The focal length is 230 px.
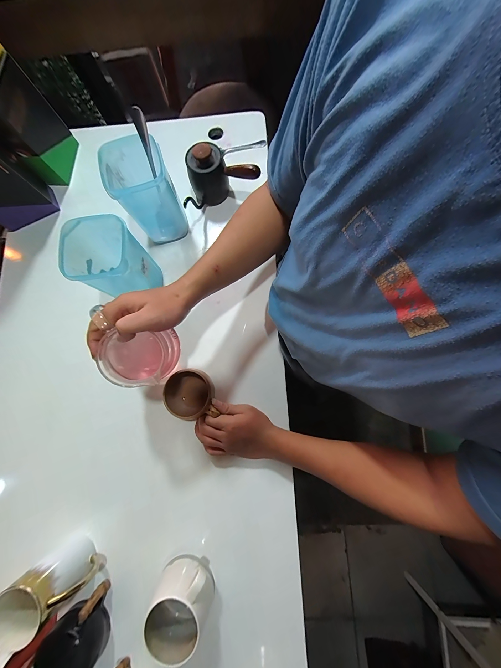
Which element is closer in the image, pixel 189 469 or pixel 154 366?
pixel 189 469

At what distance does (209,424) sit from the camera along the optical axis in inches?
14.92

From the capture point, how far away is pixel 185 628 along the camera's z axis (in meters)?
0.342

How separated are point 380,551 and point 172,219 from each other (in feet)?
5.686

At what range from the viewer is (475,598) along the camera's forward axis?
43.69 inches

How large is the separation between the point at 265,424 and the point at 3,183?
64.0cm

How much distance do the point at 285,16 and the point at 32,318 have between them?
0.817 m

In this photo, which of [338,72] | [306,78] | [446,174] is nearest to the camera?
[446,174]

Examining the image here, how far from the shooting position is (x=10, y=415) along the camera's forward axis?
48.1 cm

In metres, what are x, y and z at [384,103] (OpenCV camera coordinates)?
(0.084, -0.145, 0.146)

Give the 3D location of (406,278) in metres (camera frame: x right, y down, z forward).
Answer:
(0.108, -0.039, 0.161)

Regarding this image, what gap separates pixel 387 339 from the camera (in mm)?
188

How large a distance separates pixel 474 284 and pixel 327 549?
1585mm

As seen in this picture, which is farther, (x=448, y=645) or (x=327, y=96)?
(x=448, y=645)

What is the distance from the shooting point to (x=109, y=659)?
37.0 centimetres

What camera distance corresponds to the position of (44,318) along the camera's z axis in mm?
512

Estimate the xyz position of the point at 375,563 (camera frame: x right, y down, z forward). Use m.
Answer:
(0.637, 1.166, 1.179)

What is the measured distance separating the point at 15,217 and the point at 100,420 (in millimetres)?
466

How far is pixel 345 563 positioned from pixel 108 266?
1664mm

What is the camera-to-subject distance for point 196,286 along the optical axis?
31.2 centimetres

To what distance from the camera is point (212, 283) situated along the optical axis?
33.3cm

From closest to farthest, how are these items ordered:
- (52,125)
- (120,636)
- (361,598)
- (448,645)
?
(120,636) → (52,125) → (448,645) → (361,598)

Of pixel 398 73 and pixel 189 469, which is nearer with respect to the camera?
pixel 398 73
